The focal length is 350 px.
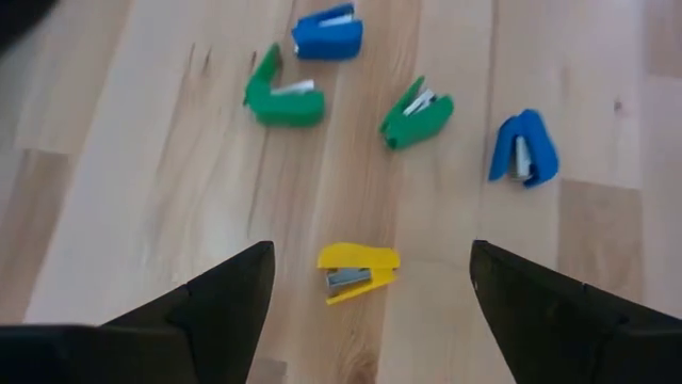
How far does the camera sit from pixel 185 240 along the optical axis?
0.583ft

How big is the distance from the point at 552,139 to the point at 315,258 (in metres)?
0.15

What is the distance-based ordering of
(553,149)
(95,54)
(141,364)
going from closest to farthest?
(141,364) → (553,149) → (95,54)

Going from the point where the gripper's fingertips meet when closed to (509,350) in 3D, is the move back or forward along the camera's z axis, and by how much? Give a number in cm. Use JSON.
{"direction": "back", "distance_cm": 2.3}

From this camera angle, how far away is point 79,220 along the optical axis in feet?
0.58

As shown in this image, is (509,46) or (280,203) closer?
(280,203)

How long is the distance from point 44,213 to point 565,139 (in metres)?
0.29

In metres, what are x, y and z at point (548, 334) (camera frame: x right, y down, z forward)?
(0.043, 0.029, 0.072)

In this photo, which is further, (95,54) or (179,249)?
(95,54)

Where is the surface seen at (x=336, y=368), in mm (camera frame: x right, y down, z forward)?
(-3, 84, 167)

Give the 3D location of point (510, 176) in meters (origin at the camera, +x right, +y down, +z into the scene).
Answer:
(0.092, -0.010, 0.188)

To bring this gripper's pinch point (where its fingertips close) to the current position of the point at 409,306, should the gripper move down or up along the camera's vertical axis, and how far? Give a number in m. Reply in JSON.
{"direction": "down", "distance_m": 0.037}

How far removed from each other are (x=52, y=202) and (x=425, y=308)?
20.2 centimetres

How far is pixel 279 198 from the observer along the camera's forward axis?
0.603 feet

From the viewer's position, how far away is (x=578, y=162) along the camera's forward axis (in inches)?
7.58

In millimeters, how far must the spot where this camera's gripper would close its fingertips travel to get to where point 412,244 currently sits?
76

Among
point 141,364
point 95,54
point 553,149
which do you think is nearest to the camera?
point 141,364

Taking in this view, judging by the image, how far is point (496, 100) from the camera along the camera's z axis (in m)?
0.20

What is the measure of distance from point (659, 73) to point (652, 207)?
0.277 ft

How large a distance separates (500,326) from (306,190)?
119 millimetres

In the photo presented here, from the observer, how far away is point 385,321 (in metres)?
0.17

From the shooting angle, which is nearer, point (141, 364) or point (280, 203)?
point (141, 364)

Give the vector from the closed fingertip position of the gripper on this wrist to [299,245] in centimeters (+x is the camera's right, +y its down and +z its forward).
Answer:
(-3.2, 0.7, 6.9)

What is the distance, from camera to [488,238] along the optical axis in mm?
182

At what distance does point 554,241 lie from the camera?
0.600 feet

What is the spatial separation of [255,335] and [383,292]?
0.10m

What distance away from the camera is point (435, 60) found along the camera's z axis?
0.20 metres
